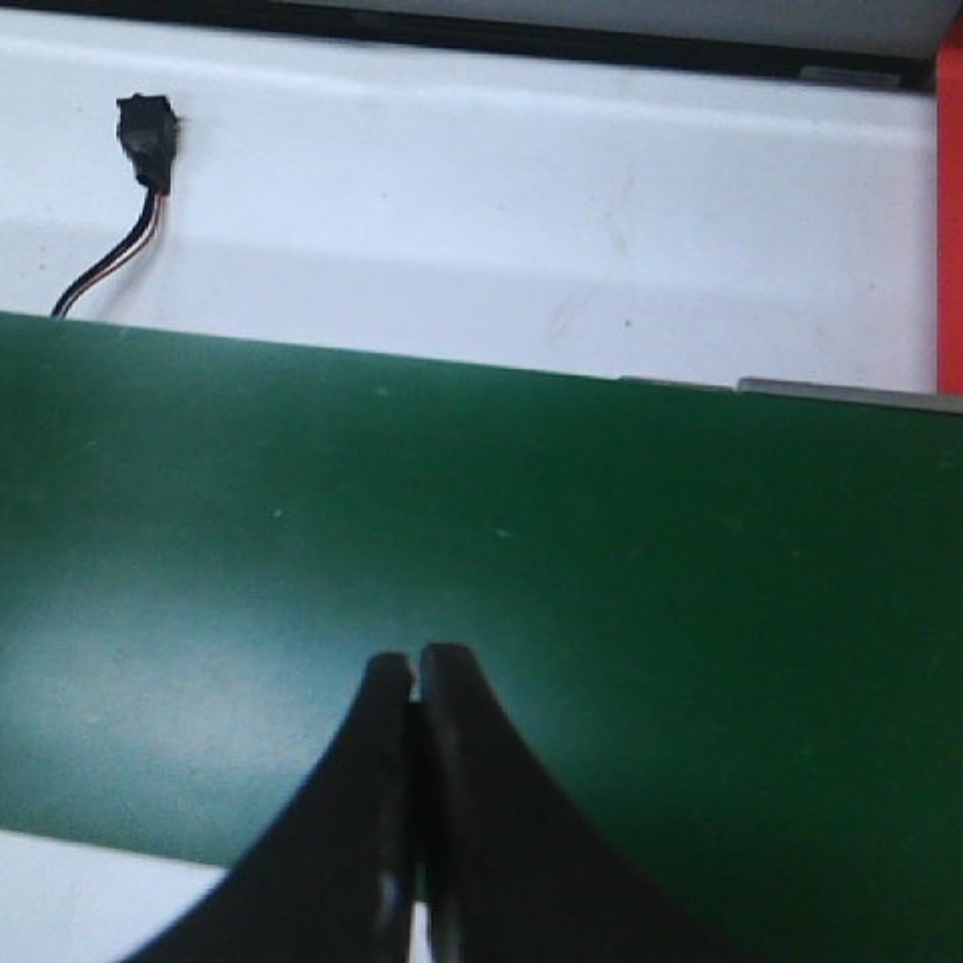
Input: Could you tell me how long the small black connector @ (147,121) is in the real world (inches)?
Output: Looks like 1.5 inches.
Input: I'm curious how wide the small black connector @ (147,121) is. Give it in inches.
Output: My estimate is 0.8 inches.
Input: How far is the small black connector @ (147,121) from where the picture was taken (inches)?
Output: The camera is 15.5 inches from the small black connector @ (147,121).
